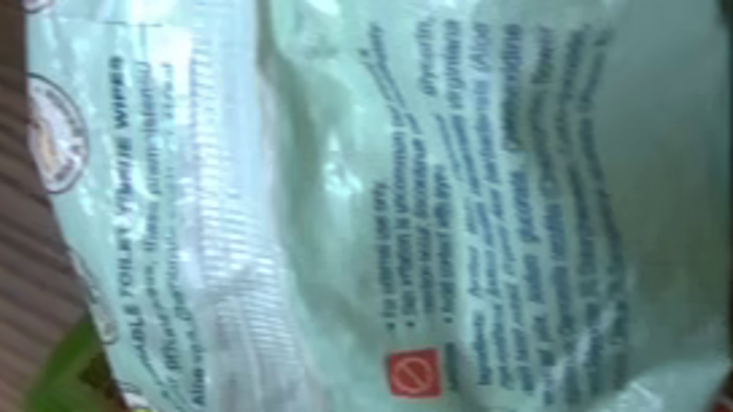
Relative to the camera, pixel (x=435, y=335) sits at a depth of 8 cm.
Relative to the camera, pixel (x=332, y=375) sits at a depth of 9 cm.
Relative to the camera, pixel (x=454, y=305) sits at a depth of 8 cm.
